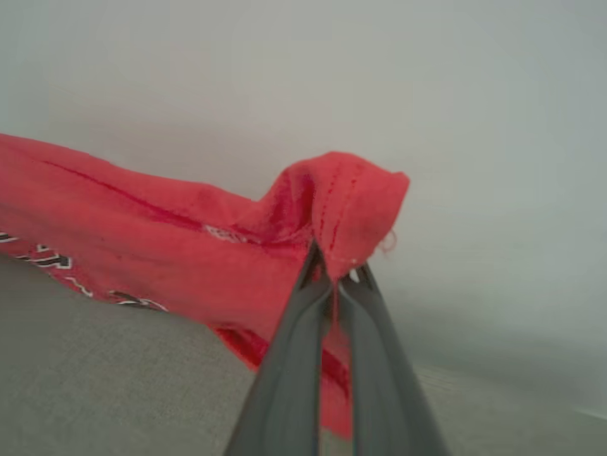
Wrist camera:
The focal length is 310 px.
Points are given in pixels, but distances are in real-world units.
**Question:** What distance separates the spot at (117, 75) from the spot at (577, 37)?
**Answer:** That's roughly 350 millimetres.

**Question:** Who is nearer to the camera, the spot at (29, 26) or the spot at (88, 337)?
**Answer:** the spot at (88, 337)

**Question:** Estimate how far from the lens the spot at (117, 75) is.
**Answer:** I'd say 280 millimetres.

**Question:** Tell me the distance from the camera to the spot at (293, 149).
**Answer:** Around 277 millimetres.

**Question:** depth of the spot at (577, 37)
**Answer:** Estimated at 163 millimetres.

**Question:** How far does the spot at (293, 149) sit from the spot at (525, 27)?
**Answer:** About 186 millimetres apart.

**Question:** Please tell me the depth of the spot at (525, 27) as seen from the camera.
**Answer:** The spot at (525, 27) sits about 169 millimetres away.

